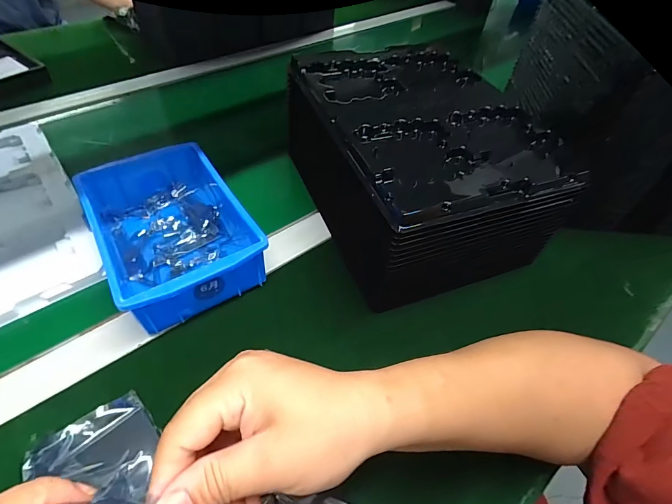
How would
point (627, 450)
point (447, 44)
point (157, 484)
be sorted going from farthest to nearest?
point (447, 44) → point (627, 450) → point (157, 484)

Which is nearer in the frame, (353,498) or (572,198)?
(353,498)

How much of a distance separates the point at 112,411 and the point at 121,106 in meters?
0.505

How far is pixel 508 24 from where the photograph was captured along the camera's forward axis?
1.164m

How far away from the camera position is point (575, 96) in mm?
445

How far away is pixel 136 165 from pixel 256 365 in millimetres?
350

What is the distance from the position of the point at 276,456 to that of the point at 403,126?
31.4cm

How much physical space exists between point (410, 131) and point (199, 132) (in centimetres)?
36.2

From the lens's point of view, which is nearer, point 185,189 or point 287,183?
point 185,189

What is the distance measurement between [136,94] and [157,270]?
40.8 centimetres

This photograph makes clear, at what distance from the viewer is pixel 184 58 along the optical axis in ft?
2.413

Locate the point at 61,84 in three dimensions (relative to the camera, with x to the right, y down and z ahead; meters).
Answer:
(-0.464, -0.283, 0.638)

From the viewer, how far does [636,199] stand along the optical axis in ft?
1.555

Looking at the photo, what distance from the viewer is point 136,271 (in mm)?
384

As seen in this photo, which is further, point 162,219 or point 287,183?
point 287,183

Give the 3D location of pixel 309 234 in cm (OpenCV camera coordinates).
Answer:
(-3.2, -2.0, 44.5)

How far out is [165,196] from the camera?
458 millimetres

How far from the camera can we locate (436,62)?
0.489 m

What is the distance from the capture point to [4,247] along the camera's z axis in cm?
40.5

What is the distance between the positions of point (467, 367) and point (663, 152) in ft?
1.377

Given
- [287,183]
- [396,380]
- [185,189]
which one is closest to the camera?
[396,380]

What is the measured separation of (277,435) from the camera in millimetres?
162

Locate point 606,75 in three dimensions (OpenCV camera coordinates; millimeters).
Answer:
(290, -190, 405)
